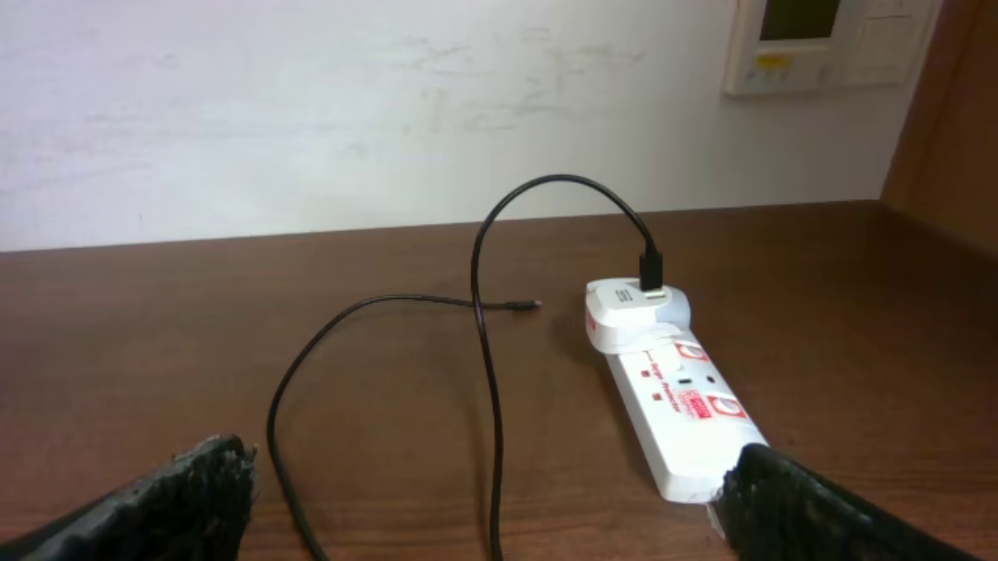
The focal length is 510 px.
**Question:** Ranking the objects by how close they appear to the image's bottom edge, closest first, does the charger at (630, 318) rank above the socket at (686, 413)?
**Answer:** no

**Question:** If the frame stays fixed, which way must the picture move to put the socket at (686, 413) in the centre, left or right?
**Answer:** left

